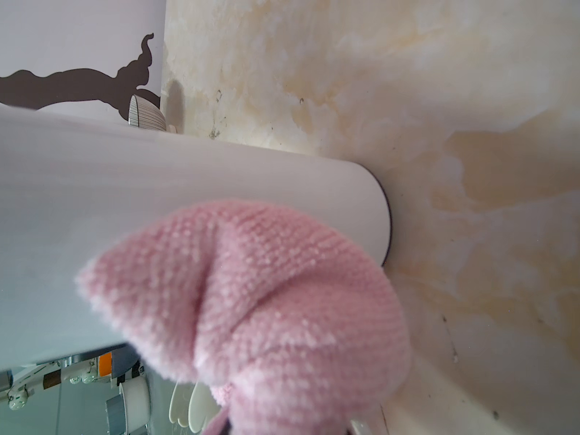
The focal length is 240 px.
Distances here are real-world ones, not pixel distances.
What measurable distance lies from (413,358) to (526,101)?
10.5cm

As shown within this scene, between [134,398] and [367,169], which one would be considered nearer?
[367,169]

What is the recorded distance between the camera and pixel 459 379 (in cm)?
10.2

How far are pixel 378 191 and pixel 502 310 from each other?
0.201ft

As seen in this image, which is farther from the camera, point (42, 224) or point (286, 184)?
point (286, 184)

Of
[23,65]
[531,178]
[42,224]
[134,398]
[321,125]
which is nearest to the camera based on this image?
[42,224]

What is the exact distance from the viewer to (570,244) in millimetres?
77

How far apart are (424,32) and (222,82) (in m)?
0.211

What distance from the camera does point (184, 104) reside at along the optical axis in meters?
0.360

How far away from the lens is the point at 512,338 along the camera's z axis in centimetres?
8.9

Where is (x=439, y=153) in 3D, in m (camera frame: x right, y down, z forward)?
(0.063, -0.025, 0.103)

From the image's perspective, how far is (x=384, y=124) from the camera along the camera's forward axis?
4.78 inches

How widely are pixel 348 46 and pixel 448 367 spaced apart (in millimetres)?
155

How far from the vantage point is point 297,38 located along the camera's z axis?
16.7cm

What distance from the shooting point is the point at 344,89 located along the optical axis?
139 mm

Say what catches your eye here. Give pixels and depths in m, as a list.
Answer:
- pink cloth (266, 301): 0.052 m
- white thermos (133, 207): 0.059 m

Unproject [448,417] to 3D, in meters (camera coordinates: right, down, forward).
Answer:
(0.066, 0.078, 0.106)

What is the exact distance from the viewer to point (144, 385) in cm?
61.6
